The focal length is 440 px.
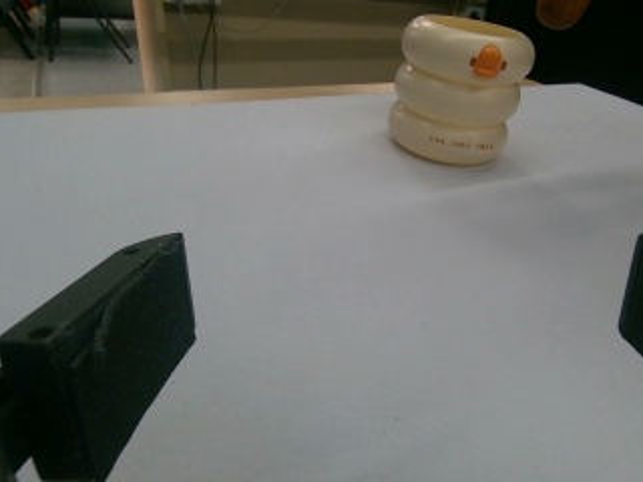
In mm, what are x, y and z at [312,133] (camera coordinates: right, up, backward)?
(-7, 93, -381)

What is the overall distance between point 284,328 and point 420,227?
0.121 m

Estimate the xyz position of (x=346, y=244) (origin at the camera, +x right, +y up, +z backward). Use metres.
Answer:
(0.015, -0.002, -0.252)

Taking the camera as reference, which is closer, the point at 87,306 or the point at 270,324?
the point at 87,306

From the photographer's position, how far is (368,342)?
0.629ft

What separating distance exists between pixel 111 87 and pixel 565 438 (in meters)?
2.818

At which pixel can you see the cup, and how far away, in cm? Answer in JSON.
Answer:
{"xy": [455, 91], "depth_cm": 31.7}

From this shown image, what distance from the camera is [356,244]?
252 mm

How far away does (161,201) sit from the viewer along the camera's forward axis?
27.2cm

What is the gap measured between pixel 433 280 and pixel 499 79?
17.1 cm

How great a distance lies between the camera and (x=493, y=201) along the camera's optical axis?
1.021ft

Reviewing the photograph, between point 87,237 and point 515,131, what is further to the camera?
point 515,131

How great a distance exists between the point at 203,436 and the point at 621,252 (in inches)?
10.71

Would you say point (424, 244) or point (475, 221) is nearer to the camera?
point (424, 244)

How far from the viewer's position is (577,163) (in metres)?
0.388

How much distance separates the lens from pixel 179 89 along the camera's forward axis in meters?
1.511

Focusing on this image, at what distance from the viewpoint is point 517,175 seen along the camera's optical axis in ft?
1.159

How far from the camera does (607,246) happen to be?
274 millimetres
